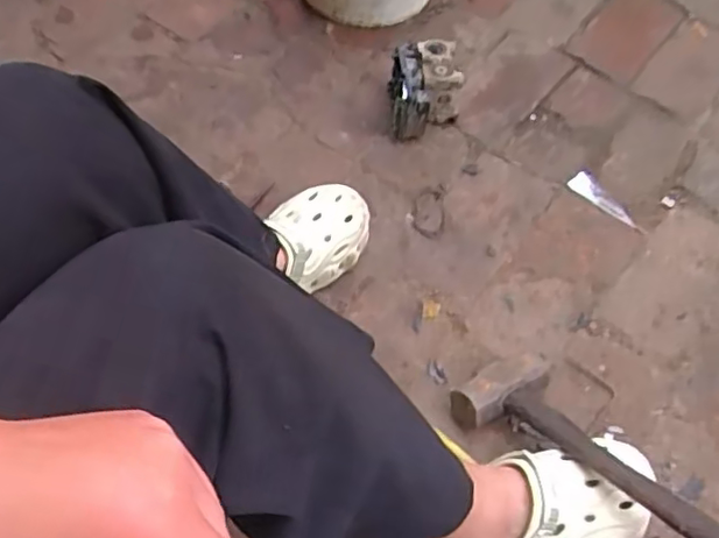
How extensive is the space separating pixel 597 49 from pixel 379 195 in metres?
0.41

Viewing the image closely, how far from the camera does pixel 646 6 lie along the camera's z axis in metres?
1.11

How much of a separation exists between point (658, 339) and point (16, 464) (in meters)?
0.74

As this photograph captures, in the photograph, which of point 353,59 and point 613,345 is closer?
point 613,345

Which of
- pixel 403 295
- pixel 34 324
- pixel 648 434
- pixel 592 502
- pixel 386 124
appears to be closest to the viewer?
pixel 34 324

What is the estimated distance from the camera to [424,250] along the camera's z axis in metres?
0.88

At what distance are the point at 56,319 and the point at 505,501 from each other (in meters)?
0.43

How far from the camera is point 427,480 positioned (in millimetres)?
475

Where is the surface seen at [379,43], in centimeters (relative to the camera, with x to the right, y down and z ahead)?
(3.0, -34.8, 106.0)

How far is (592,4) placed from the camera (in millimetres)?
1104

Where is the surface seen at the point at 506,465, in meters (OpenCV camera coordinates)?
(0.134, 0.180, 0.651)

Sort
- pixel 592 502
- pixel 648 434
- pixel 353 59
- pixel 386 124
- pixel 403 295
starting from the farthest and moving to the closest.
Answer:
pixel 353 59, pixel 386 124, pixel 403 295, pixel 648 434, pixel 592 502

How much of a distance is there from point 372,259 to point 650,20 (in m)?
0.62

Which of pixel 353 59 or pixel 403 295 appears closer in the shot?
pixel 403 295

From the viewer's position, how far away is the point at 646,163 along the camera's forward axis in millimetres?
936

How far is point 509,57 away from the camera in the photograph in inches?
41.07

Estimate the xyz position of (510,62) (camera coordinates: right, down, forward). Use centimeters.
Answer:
(22.5, -31.0, 103.8)

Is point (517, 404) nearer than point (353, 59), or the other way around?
point (517, 404)

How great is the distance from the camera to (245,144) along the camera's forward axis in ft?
3.23

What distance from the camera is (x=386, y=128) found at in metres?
0.96

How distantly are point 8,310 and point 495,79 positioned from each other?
833mm

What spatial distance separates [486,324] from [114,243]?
54.9cm

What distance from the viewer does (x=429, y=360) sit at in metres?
0.81
